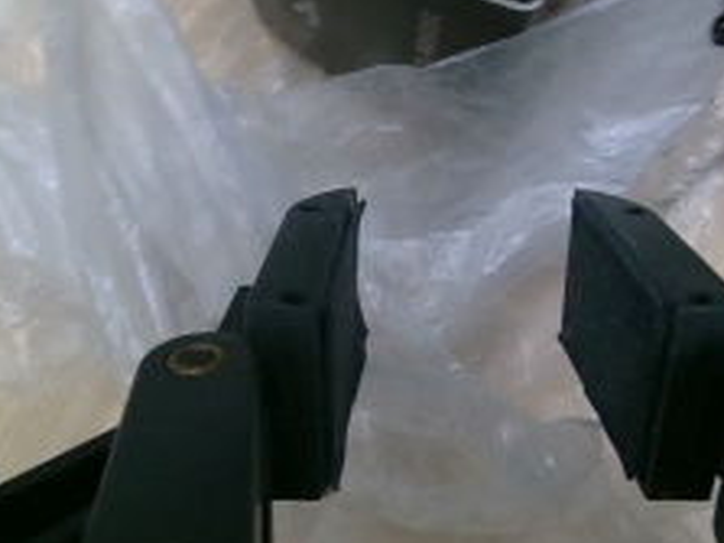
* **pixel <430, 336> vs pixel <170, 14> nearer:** pixel <430, 336>
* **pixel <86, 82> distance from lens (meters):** 0.136
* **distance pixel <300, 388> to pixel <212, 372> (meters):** 0.010
